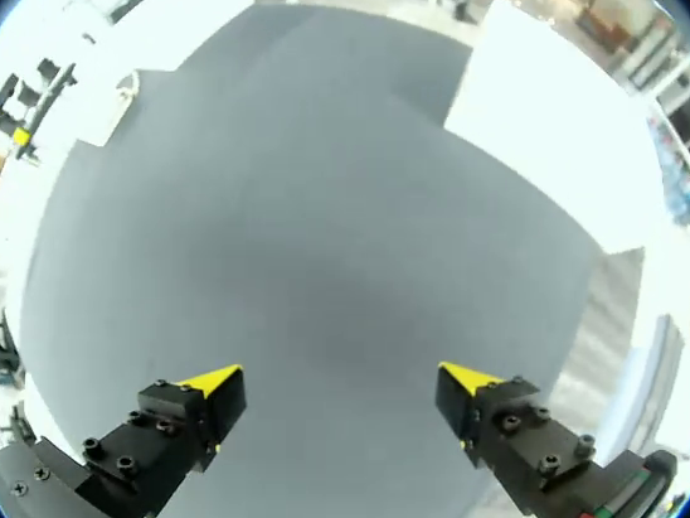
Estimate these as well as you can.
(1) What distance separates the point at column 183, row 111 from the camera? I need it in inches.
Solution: 14.7
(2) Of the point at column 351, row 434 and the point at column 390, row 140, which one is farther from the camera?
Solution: point at column 390, row 140
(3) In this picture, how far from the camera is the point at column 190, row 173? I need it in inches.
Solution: 13.7
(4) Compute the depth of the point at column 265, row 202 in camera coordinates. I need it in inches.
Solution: 13.1
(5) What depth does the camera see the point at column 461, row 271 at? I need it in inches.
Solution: 12.3
